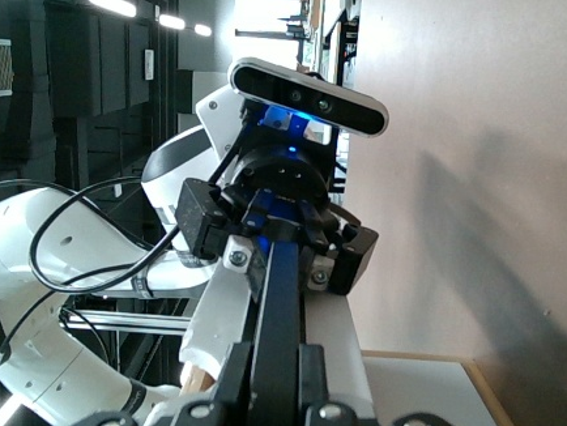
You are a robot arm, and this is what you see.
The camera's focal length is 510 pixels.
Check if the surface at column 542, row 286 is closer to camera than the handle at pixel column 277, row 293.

Nope

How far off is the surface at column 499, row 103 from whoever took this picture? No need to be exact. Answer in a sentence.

The surface at column 499, row 103 is at a depth of 36 cm.

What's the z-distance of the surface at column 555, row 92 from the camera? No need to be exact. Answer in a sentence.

In this image, the depth of the surface at column 555, row 92 is roughly 28 cm.

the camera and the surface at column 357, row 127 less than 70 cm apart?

Yep

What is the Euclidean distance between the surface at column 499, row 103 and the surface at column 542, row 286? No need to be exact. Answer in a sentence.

The 3D distance between the surface at column 499, row 103 and the surface at column 542, row 286 comes to 14 cm.

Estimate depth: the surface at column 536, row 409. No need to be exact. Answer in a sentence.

The surface at column 536, row 409 sits 29 cm from the camera.

